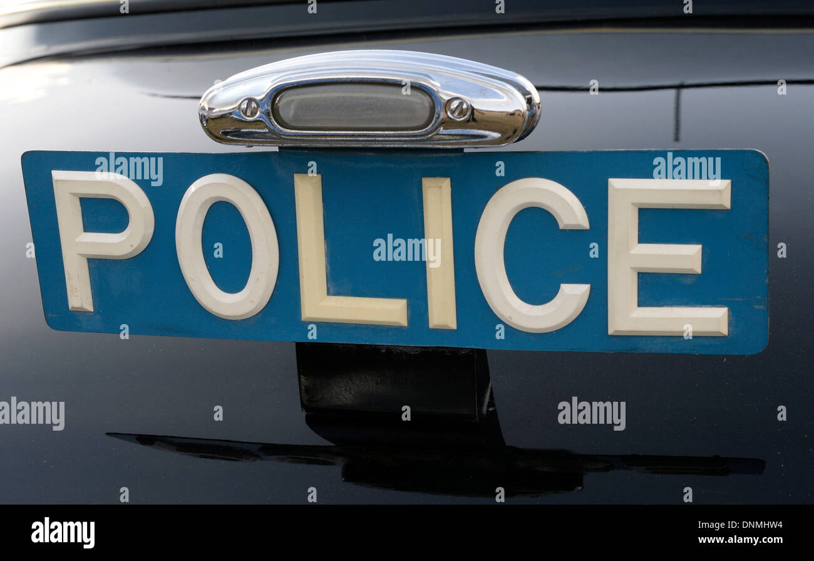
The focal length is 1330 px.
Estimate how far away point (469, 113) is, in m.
0.694
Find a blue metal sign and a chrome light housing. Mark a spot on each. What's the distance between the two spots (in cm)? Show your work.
Blue metal sign: at (410, 247), depth ≈ 71.9 cm
Chrome light housing: at (372, 102), depth ≈ 69.7 cm
Difference in the image plane ≈ 7.8 cm
Depth difference = 71.9 − 69.7 = 2.2 cm
Distance = √(difference in the image plane² + depth difference²) = √(7.8² + 2.2²) = 8.1 cm
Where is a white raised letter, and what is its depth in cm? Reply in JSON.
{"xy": [657, 257], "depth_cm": 68.5}
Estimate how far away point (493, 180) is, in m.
0.704
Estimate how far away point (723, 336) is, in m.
0.698
